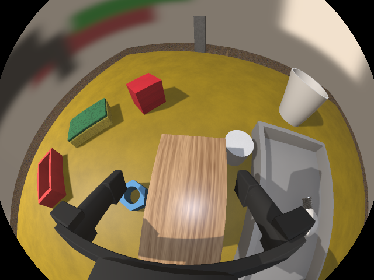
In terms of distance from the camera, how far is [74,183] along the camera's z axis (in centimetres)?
13.6

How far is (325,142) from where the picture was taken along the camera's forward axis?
154 millimetres

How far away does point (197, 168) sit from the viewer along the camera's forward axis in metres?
0.092

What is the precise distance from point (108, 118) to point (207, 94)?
0.192 metres

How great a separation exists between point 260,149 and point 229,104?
0.370 feet

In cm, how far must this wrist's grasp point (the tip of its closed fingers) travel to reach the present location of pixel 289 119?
23.3

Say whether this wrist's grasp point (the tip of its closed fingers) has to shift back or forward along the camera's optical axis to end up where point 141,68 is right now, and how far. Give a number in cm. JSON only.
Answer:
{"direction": "forward", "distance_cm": 22.8}

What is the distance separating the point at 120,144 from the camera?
17.4 cm

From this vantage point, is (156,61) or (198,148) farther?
(156,61)

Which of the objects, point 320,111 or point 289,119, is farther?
point 320,111

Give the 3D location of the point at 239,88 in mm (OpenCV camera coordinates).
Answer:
(119, -117, 242)

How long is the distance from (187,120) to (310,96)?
0.211 m

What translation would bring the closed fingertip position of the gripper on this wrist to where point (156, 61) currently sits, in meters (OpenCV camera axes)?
(-0.096, -0.311, 0.252)

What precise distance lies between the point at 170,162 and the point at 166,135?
28mm

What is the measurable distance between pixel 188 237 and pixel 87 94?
0.439 meters

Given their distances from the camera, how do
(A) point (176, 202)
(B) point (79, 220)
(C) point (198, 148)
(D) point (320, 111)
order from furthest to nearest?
(D) point (320, 111) → (C) point (198, 148) → (A) point (176, 202) → (B) point (79, 220)

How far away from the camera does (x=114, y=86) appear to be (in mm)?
280

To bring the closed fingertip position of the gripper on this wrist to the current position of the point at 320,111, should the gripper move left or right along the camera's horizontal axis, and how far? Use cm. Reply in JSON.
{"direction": "right", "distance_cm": 41.8}

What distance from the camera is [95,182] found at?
0.140m

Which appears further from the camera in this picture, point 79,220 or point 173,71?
point 173,71

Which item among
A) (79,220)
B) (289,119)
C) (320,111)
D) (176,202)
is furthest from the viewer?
(320,111)

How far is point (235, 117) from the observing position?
0.638 ft

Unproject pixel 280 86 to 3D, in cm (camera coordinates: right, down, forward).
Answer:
(27.0, -15.5, 25.8)

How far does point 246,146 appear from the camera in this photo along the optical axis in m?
0.131

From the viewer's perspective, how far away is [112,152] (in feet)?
0.546

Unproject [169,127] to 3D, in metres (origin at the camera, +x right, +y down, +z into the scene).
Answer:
(-0.028, -0.019, 0.187)

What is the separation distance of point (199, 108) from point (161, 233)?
0.189 metres
